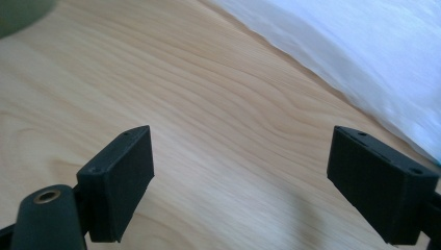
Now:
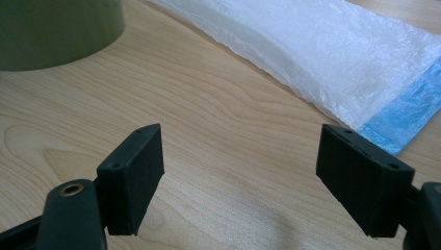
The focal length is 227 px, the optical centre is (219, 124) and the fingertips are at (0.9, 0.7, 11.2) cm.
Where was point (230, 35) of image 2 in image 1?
[267, 23]
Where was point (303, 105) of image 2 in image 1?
[360, 118]
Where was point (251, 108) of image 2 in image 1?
[293, 119]
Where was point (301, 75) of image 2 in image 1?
[358, 78]
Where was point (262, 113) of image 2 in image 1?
[308, 125]
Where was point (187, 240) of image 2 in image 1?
out of view
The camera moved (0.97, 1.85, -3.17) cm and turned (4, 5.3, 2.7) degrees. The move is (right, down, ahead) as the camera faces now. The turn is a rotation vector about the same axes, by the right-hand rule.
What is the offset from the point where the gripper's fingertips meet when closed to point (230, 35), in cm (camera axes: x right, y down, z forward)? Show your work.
Same point in image 1: (267, 23)
Lens distortion: small, but the parallax is too slight for a reliable depth
Estimated depth ≈ 26.5 cm
Right of the camera = (x - centre x) * depth / focal length = (230 - 219) * 26.5 / 227 = 1.3 cm
Down from the camera = (y - centre y) * depth / focal length = (35 - 124) * 26.5 / 227 = -10.4 cm
Offset = (right, down, depth) - fingertips = (1.3, -10.4, 26.5) - (0.9, 0.7, 11.2) = (0.4, -11.1, 15.3) cm
Between the fingers? no
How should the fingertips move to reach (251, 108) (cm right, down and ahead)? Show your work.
Same point in image 1: (293, 119)
Lens distortion: small
Corrected for the turn = (293, 119) rotated by (-4, -5.3, -2.7) degrees = (270, 132)
Parallax in y = 132 - 108 = 24 px
Pixels from centre = 132 - 124 = 8 px
Depth = (focal length * move down - pixels from centre * move ahead) / parallax = (227 * 1.85 - 8 * (-3.17)) / 24 = (419.95 - (-25.36)) / 24 = 445.31 / 24 = 18.6 cm
Right of the camera = (x - centre x) * depth / focal length = (251 - 219) * 18.6 / 227 = 2.6 cm
Down from the camera = (y - centre y) * depth / focal length = (108 - 124) * 18.6 / 227 = -1.3 cm
Offset = (right, down, depth) - fingertips = (2.6, -1.3, 18.6) - (0.9, 0.7, 11.2) = (1.7, -2.0, 7.4) cm
Between the fingers? no
